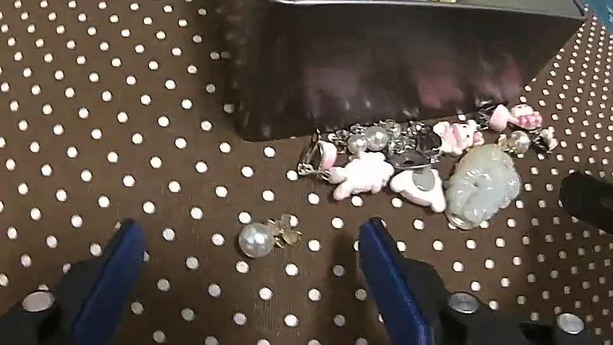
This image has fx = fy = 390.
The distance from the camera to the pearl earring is 12.5 cm.
